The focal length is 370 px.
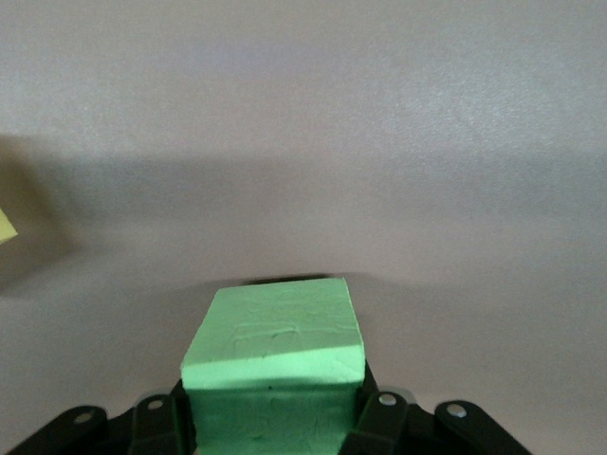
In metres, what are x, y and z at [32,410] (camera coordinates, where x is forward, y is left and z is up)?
(0.200, 0.150, -0.100)

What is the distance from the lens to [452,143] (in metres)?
0.17

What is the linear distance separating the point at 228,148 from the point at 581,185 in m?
0.17

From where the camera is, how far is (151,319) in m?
0.19

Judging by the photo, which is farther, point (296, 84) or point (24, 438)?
point (24, 438)

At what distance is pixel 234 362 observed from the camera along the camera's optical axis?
0.376ft

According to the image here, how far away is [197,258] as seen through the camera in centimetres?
18.3

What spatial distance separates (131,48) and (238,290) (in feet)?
0.39

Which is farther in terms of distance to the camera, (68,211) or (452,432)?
(68,211)

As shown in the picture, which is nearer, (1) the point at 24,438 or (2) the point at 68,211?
(2) the point at 68,211

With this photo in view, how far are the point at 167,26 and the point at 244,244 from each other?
104mm

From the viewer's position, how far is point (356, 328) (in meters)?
0.13

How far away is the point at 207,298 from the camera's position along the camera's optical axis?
18.7 centimetres

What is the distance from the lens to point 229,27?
16.0 cm

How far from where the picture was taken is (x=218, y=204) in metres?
0.18

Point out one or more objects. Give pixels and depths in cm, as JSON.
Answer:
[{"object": "green block", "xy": [273, 366], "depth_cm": 11.6}]

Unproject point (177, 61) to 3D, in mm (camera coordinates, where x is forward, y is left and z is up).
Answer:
(163, 57, 75)
